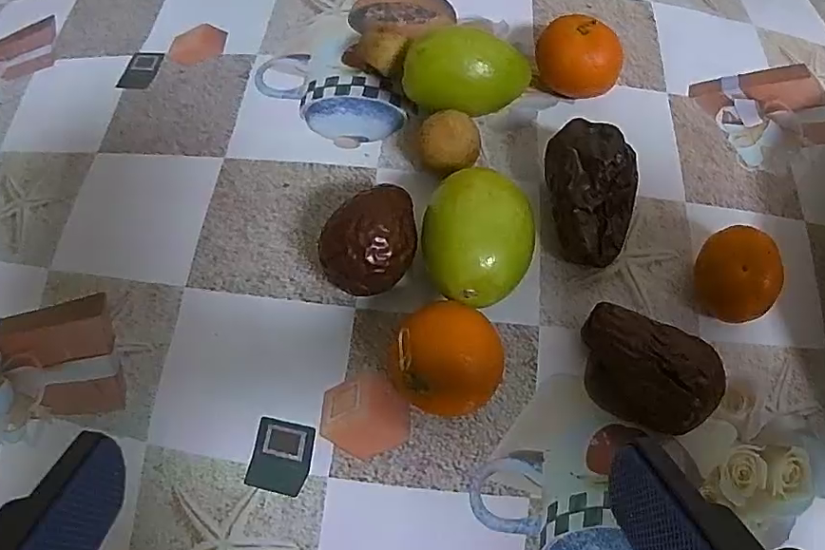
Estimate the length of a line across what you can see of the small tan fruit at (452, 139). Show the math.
Actual size ~ 2.5 cm
Edges: (418, 152), (478, 130)
Apparent size = sqrt((478 - 418)**2 + (152 - 130)**2) = 64 px
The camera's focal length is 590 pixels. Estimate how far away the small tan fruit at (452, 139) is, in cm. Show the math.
Depth = focal length * actual size / apparent size = 590 * 2.5 / 64 = 23.0 cm
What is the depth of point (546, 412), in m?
0.187
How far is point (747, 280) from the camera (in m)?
0.174
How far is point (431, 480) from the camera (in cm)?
18.0
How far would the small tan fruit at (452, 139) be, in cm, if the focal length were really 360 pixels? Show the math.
Depth = focal length * actual size / apparent size = 360 * 2.5 / 64 = 14.1 cm
